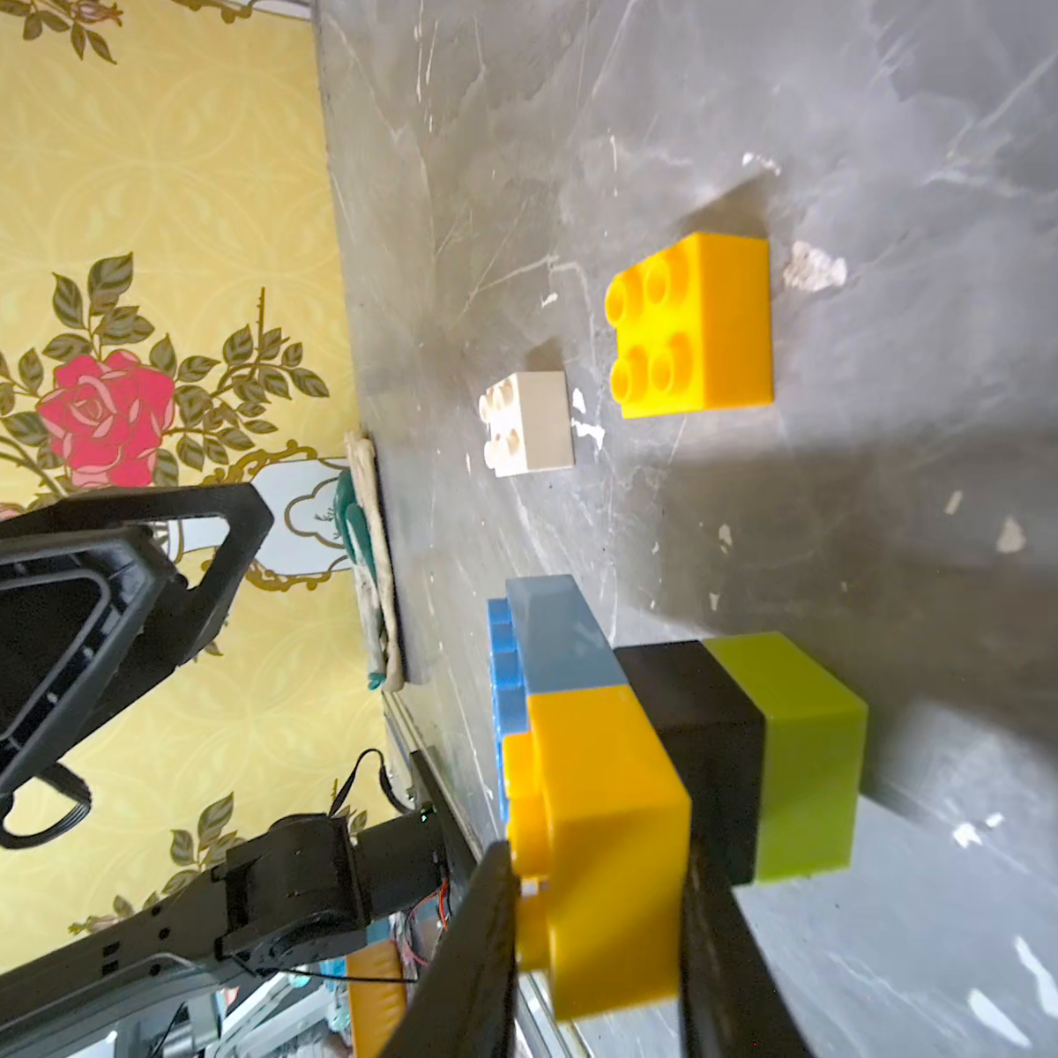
Input: Moving your eyes upward from the bottom of the picture, which do you hit first: the yellow brick seen at [689, 302] or the lime green brick seen at [818, 718]?
Output: The lime green brick
Input: If the blue brick seen at [560, 637] and the lime green brick seen at [818, 718] were both pushed rightward across the camera's view, which of the lime green brick seen at [818, 718] or the blue brick seen at [560, 637] would be in the lead?
Output: The lime green brick
Input: Would a gripper entering from the right border of the photo reach the lime green brick seen at [818, 718] sooner than one entering from the left border?
Output: Yes
